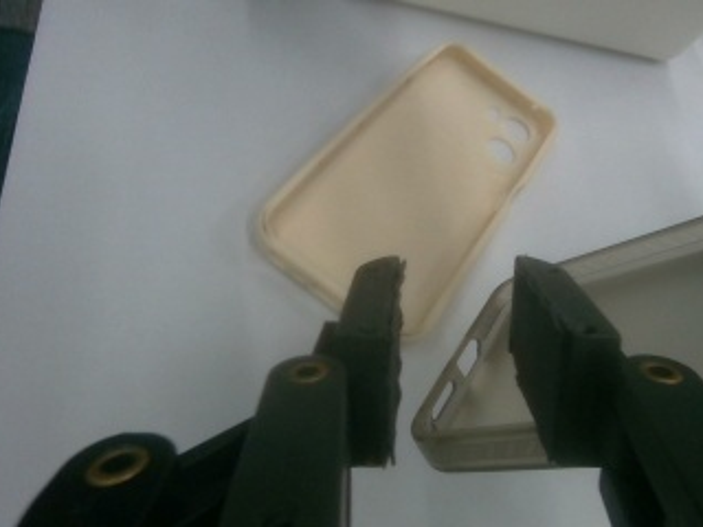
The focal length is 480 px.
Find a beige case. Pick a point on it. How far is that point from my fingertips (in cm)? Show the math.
Where the fingertips would meet: pixel (452, 291), depth ~ 11.2 cm
Beige case: pixel (411, 207), depth ~ 21.7 cm
Forward = object depth - fingertip depth = 21.7 - 11.2 = 10.5 cm
Right of the fingertips ~ -1.0 cm
Down from the fingertips ~ -3.2 cm
Straight-line distance = sqrt(forward**2 + right**2 + down**2) = sqrt(10.5**2 + (-1.0)**2 + (-3.2)**2) = 11.0 cm
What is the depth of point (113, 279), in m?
0.162
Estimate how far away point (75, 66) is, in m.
0.191
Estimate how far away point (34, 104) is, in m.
0.179
